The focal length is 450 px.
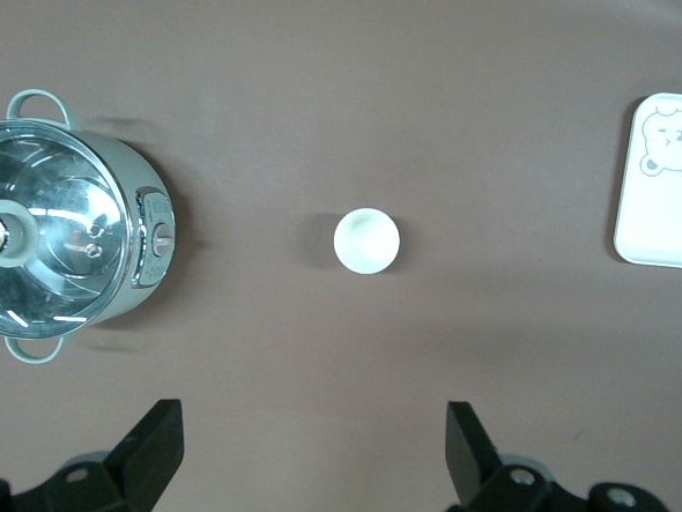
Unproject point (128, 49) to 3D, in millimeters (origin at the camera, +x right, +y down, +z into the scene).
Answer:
(-285, -278, 599)

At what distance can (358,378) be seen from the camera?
63.2cm

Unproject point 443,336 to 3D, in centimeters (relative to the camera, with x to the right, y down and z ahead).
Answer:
(14.2, 11.2, 62.2)

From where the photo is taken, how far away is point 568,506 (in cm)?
10.1

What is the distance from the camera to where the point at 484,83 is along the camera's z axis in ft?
1.924

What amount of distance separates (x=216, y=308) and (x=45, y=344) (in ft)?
0.833

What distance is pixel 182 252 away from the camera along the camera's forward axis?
624 mm

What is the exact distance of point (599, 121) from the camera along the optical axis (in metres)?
0.586

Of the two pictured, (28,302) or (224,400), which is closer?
(28,302)

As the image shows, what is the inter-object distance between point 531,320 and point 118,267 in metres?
0.530

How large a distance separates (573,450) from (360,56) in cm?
62.3

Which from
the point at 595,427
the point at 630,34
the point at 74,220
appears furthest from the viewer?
the point at 595,427

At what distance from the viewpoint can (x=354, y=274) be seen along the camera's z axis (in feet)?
2.027

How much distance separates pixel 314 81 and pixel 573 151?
356mm

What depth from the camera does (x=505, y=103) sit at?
0.588m

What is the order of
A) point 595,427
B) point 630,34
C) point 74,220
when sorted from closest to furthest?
point 74,220 < point 630,34 < point 595,427

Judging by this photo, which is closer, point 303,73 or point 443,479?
point 303,73

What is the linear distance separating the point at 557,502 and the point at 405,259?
51.7 cm

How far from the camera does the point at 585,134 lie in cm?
58.8

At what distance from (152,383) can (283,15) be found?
541mm

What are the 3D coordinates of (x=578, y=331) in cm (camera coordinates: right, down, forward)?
(32.8, 10.4, 61.4)

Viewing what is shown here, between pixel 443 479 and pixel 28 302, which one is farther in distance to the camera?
pixel 443 479

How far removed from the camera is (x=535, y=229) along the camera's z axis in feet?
1.977
